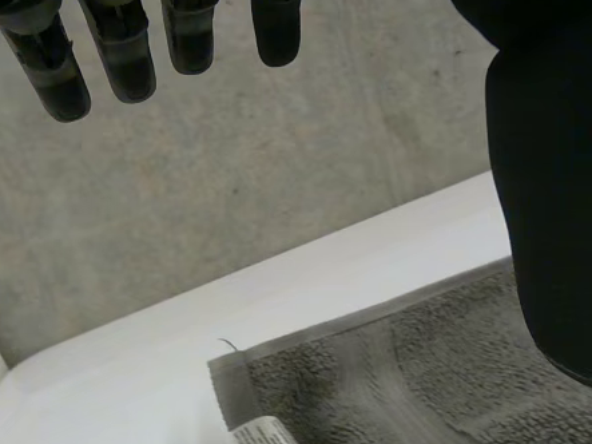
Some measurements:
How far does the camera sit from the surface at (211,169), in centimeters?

68.4 cm

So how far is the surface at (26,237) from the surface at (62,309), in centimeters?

10.2 cm

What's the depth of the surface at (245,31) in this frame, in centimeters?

66.6 cm

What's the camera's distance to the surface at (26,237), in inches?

25.7 in

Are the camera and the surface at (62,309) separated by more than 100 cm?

no

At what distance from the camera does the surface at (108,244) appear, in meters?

0.673 m

